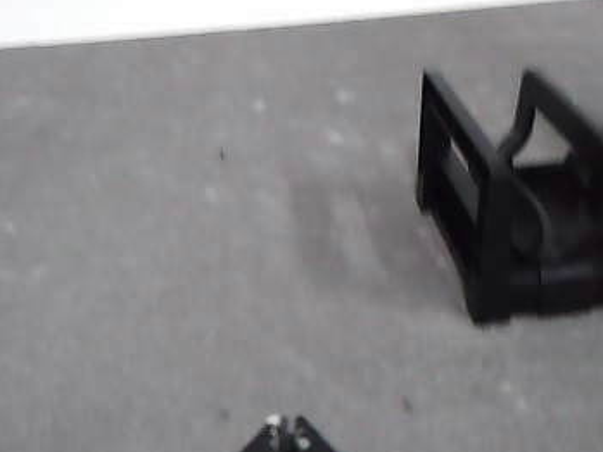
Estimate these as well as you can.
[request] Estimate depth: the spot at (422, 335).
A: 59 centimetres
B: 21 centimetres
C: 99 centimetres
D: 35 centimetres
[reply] D
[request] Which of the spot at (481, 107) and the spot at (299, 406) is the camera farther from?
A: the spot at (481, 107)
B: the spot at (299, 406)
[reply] A
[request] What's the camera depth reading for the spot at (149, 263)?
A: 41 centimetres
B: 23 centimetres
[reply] A
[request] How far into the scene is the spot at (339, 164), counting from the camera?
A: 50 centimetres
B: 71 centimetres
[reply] A
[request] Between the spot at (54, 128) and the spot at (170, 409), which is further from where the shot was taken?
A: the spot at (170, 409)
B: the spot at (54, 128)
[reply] B
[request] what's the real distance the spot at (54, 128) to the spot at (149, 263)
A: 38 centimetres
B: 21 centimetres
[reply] B
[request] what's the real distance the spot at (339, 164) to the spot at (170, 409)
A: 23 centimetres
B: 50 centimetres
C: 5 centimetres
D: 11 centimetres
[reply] A
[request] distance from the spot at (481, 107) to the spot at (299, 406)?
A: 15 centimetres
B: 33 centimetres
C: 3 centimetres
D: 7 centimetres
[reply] B
